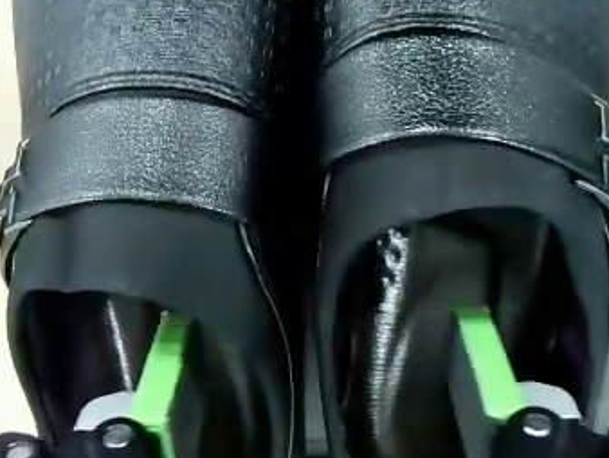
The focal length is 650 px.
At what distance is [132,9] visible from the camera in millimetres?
113

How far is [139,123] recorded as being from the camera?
0.356 feet

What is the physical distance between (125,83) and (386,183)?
49 millimetres

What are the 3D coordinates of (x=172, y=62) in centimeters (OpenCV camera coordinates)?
(-2.4, -2.9, 11.1)

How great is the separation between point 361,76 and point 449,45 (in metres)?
0.016

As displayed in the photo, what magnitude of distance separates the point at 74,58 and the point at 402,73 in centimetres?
6.1

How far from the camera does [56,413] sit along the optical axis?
0.421ft

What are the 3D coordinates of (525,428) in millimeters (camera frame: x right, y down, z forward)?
(35, 32, 97)

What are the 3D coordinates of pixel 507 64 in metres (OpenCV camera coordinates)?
(0.034, -0.027, 0.104)

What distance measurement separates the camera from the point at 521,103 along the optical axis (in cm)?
10.3

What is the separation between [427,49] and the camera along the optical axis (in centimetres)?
10.4

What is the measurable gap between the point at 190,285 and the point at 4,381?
263 millimetres

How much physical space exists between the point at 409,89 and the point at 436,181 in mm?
16

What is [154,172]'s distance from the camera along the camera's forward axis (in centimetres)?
10.6

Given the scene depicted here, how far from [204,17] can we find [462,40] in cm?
4.6

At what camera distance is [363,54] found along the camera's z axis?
4.25 inches

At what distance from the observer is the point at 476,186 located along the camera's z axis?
100 mm

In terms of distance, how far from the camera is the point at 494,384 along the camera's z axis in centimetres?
10.7
